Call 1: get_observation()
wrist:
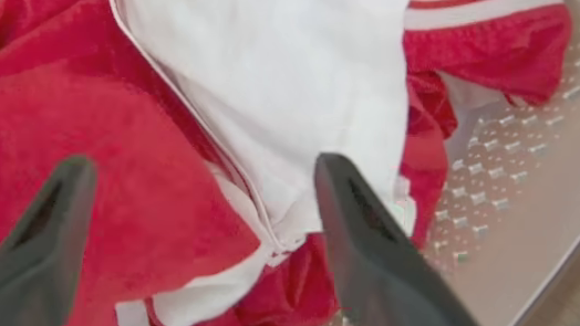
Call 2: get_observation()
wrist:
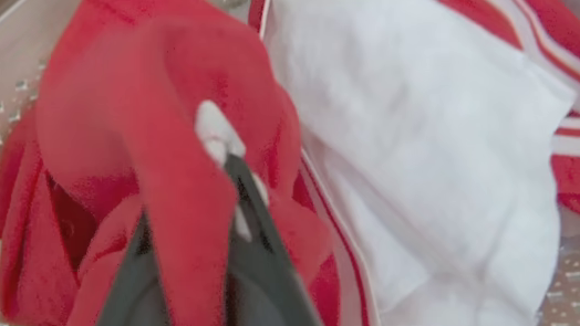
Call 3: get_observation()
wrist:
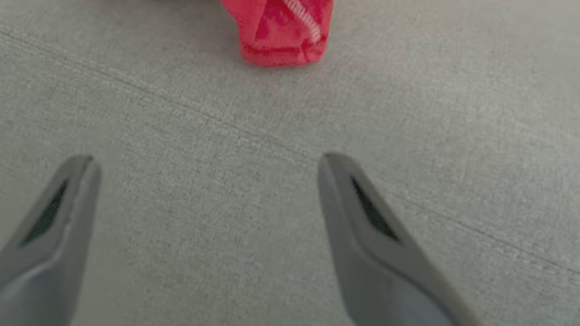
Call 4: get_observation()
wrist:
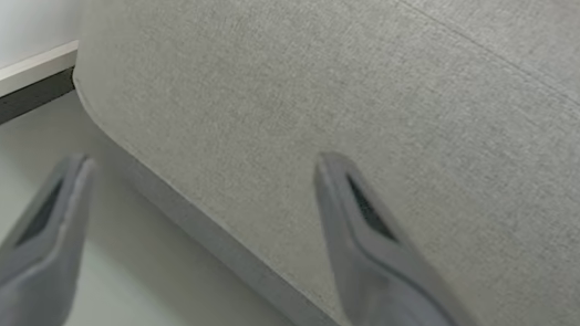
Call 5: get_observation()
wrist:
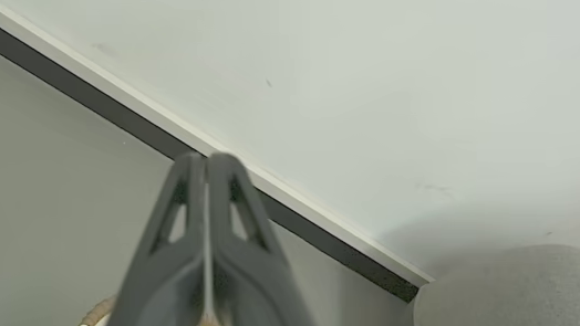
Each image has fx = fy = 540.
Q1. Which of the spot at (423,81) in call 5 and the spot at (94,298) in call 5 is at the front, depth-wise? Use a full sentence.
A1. Comparing the spot at (423,81) in call 5 with the spot at (94,298) in call 5, the nearer to the camera is the spot at (94,298) in call 5.

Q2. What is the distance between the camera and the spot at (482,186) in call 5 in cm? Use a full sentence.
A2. The depth of the spot at (482,186) in call 5 is 82.1 centimetres.

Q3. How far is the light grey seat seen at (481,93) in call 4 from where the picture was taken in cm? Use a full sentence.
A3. The distance between the lens and the light grey seat seen at (481,93) in call 4 is 31.6 centimetres.

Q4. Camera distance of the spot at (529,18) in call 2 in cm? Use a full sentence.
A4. Along the camera's viewing axis, the spot at (529,18) in call 2 is 20.8 centimetres out.

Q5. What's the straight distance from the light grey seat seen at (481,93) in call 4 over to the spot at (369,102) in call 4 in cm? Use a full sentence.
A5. The direct distance between the light grey seat seen at (481,93) in call 4 and the spot at (369,102) in call 4 works out to 5.9 centimetres.

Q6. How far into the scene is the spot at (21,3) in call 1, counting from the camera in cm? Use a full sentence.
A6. The distance between the camera and the spot at (21,3) in call 1 comes out to 20.3 centimetres.

